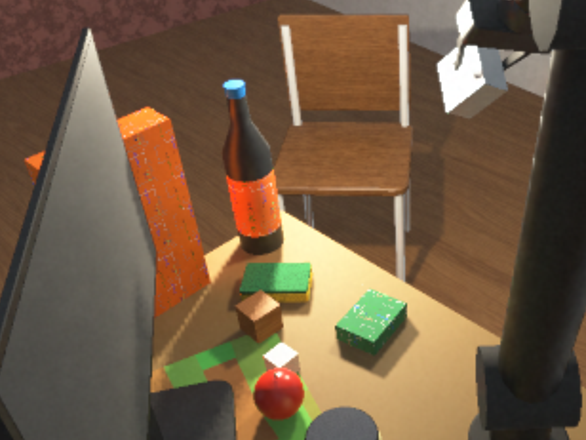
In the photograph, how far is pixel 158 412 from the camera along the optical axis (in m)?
0.96

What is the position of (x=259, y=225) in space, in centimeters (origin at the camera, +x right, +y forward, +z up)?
(-5.4, 118.5, -0.9)

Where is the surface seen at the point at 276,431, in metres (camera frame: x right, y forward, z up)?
(-0.020, 0.922, -0.274)

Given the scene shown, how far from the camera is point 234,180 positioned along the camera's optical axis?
3.735 ft

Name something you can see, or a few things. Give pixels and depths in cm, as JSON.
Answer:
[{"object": "cube", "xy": [259, 317], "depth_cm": 102.9}, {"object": "box", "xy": [371, 320], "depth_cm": 102.1}]

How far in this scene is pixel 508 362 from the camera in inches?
27.06

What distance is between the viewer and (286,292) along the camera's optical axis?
3.620 ft

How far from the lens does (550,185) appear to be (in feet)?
1.60

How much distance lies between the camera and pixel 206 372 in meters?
1.02

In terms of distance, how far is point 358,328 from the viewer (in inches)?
39.85

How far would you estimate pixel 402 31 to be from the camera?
220.4 centimetres

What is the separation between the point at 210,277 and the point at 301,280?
0.546 ft
